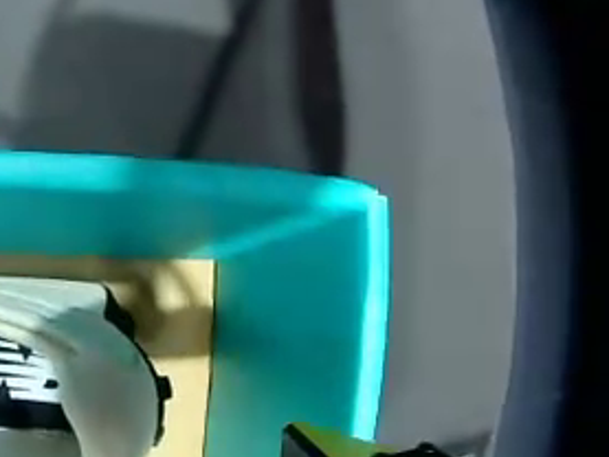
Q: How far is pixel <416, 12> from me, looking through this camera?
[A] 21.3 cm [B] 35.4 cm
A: B
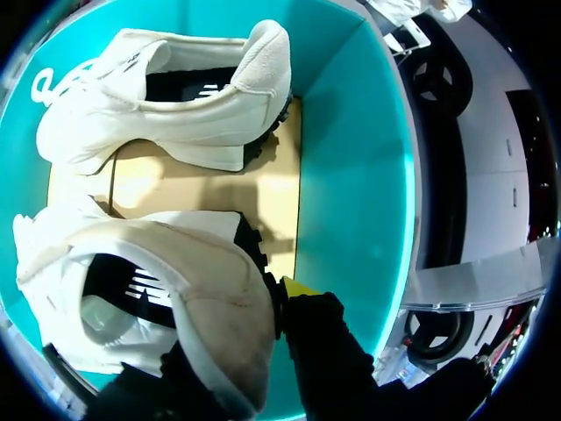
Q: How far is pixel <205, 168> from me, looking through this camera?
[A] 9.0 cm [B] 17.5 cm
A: B
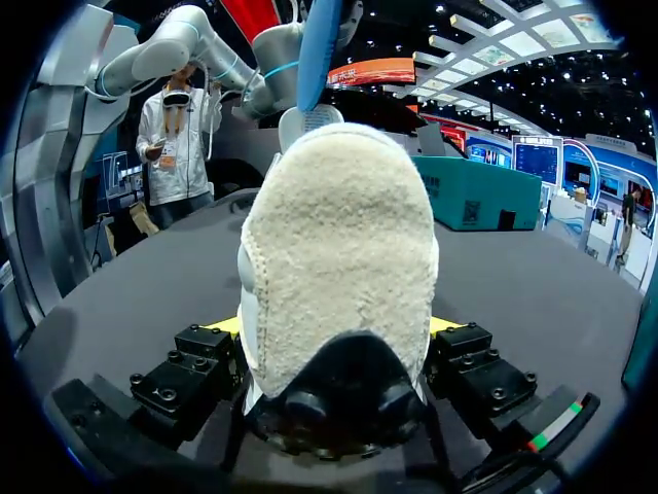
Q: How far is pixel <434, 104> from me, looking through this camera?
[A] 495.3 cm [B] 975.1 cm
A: A
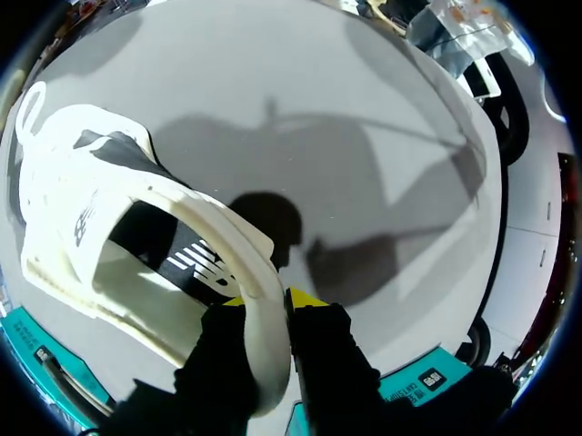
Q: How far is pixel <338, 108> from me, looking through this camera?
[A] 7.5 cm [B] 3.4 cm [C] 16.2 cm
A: C
